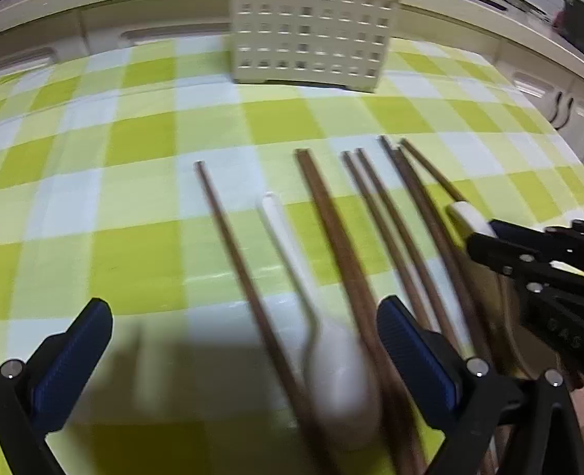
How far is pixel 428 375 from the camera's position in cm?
7.9

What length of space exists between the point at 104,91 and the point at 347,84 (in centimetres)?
24.4

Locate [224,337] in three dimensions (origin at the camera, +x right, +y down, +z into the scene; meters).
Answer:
(-0.032, 0.050, 0.150)

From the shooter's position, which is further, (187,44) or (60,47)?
(60,47)

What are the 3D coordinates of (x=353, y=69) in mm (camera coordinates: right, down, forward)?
(62, -154, 267)

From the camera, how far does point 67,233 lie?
16.6cm

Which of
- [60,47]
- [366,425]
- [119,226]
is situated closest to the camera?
[366,425]

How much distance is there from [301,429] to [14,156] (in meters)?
0.30

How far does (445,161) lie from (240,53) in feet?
0.66

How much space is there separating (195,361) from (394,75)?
0.34 meters

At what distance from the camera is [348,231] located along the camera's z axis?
193 mm

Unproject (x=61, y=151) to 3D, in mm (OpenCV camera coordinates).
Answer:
(-187, -69, 205)

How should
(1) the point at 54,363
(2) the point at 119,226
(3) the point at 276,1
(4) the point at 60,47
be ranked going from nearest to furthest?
(1) the point at 54,363 → (2) the point at 119,226 → (3) the point at 276,1 → (4) the point at 60,47

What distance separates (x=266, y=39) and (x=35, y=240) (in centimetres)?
24.1

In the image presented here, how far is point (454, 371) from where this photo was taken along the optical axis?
7.4cm

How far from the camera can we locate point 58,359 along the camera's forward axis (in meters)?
0.07

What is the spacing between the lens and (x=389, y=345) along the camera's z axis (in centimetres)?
10.8

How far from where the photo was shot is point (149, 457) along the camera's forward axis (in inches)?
4.36

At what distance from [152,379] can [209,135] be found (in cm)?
17.6

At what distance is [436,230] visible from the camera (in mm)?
201

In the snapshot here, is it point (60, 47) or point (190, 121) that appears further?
point (60, 47)

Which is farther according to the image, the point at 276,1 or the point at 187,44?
the point at 187,44

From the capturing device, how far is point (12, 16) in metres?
0.26
